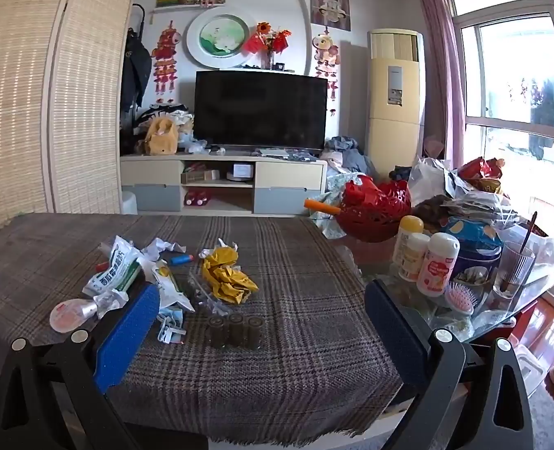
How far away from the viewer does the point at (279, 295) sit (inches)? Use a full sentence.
The point at (279, 295) appears at a camera distance of 14.5 in.

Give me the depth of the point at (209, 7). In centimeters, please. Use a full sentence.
From the lens, the point at (209, 7) is about 155.4 cm away.

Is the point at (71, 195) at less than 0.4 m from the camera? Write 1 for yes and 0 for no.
0

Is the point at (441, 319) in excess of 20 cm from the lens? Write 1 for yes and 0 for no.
1

